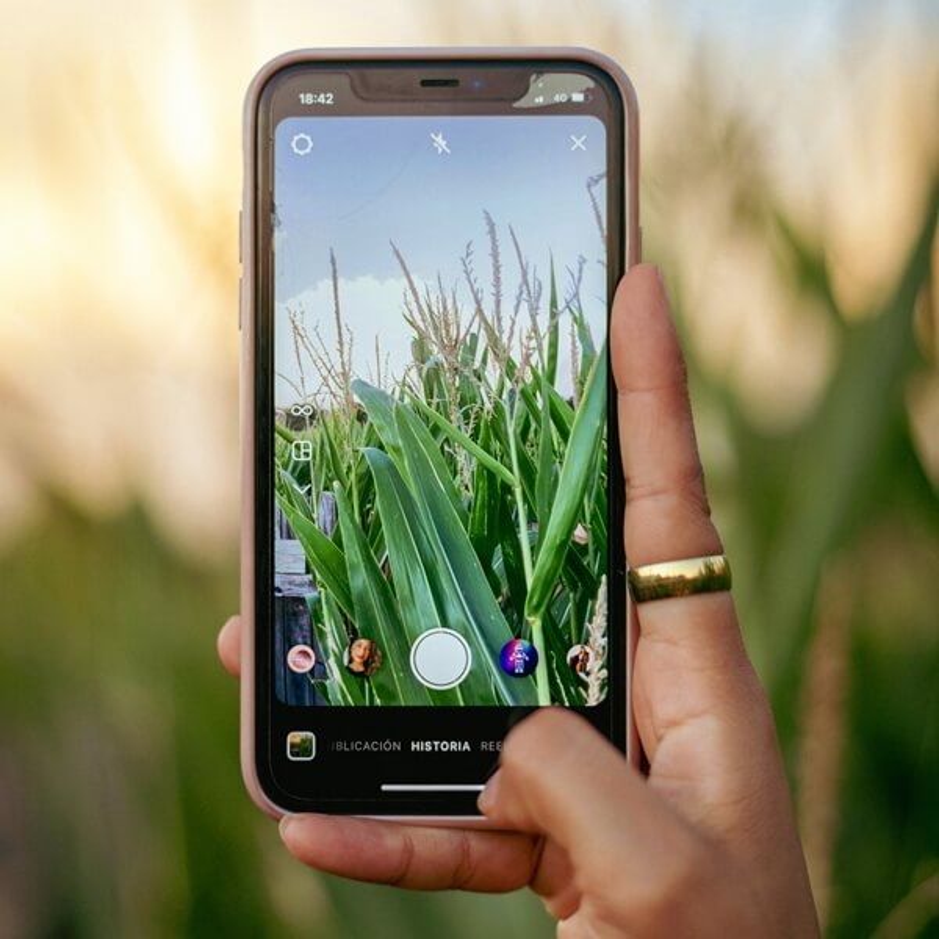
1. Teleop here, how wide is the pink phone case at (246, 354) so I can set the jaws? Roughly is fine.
~9 centimeters
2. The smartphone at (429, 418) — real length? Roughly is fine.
~15 centimeters
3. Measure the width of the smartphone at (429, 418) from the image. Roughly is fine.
~7 centimeters
